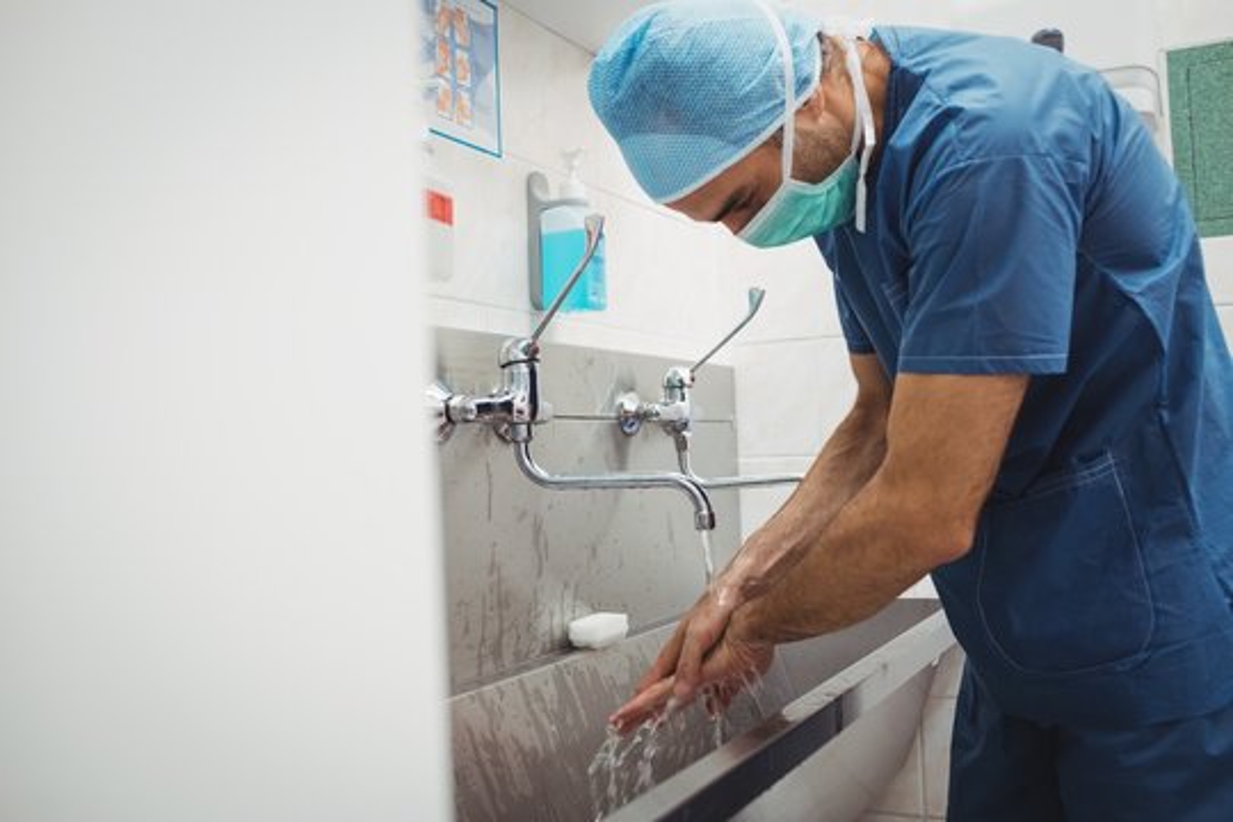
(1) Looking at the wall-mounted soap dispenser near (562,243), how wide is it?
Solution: Something like 0.10 m.
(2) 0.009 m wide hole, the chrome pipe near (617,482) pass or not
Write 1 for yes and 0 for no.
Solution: 0
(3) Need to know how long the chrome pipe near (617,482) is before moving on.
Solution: Roughly 0.25 m at its longest.
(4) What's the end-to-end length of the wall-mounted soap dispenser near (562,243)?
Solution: It measures roughly 0.22 m.
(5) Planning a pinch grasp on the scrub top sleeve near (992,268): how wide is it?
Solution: About 0.21 m.
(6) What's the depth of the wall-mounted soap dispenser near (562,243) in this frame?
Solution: I'd say 2.15 m.
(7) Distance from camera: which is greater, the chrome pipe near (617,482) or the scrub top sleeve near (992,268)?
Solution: The chrome pipe is the more distant one.
